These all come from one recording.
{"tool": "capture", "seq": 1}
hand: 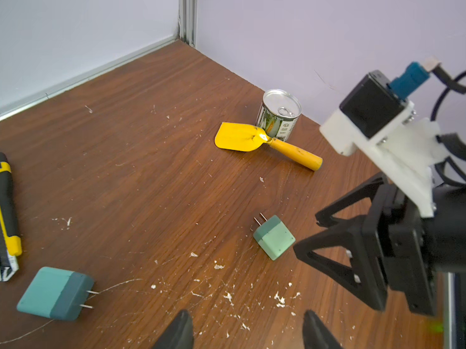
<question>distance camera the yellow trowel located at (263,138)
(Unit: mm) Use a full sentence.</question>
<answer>The camera is separated from the yellow trowel located at (263,138) by 380 millimetres.</answer>
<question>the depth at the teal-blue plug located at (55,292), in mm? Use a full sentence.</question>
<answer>The teal-blue plug located at (55,292) lies at roughly 206 millimetres from the camera.</answer>
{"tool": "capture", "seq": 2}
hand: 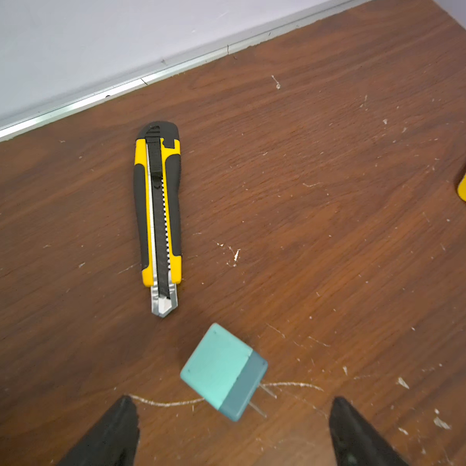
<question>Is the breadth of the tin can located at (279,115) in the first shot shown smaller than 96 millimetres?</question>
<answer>yes</answer>
